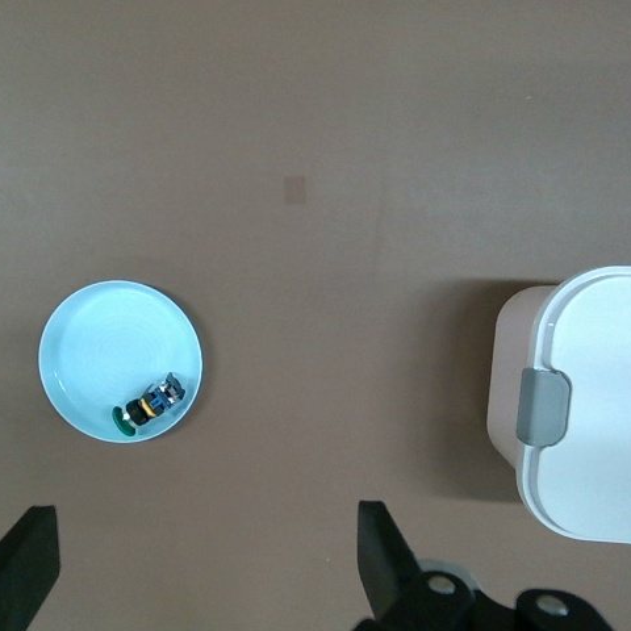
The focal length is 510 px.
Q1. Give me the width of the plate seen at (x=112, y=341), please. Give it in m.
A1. 0.182 m.

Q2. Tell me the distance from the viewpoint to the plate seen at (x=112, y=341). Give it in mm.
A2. 579 mm.

